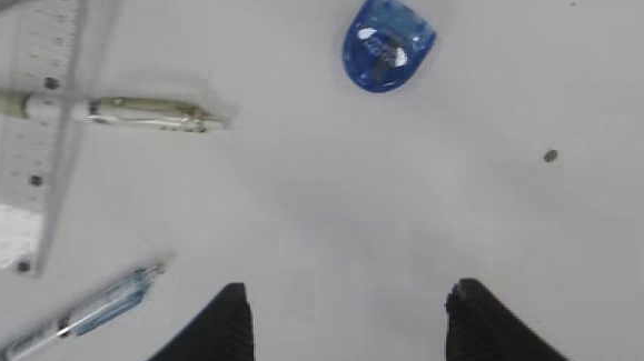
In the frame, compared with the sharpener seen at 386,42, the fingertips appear lower.
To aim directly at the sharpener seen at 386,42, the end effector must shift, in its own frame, up.
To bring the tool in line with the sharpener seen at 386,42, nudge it right.
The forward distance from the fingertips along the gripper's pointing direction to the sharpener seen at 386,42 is 0.148 m.
